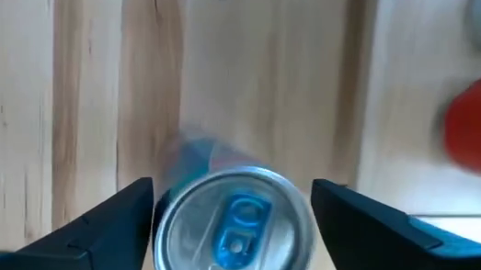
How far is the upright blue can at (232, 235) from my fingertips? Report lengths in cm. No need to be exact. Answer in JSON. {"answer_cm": 2}
